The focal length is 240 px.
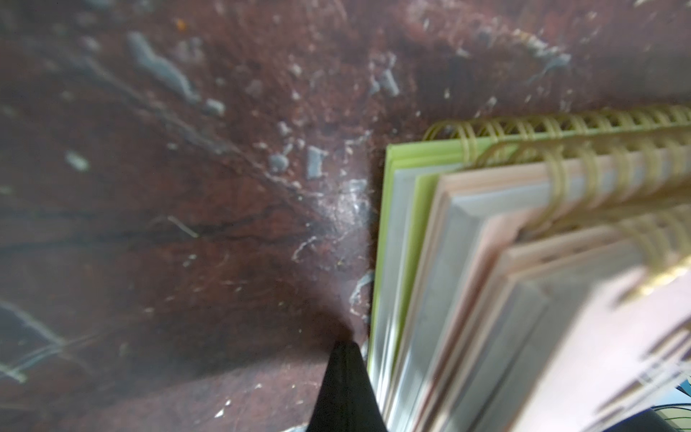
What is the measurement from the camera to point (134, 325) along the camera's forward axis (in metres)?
0.064

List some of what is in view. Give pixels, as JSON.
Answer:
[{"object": "lime green calendar", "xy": [411, 153]}]

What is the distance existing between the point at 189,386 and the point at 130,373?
1.8cm

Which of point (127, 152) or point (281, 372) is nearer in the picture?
point (127, 152)

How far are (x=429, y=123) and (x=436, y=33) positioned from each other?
0.018m

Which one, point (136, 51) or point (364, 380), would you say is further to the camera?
point (364, 380)

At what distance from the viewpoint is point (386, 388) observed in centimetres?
9.6

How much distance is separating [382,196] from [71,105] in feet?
0.210

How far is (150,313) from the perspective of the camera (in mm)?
64

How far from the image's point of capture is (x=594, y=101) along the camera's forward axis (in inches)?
2.94

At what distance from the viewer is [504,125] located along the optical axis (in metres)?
0.068

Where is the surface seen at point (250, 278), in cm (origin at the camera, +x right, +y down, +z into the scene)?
(-2.6, 1.7, 6.8)

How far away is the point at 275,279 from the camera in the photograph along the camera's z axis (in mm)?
70

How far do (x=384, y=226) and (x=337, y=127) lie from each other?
2.9 cm

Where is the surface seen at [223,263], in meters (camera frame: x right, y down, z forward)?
(-0.032, 0.012, 0.063)

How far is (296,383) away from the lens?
0.323 ft

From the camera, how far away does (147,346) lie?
68mm

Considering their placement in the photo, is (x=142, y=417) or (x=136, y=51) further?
(x=142, y=417)
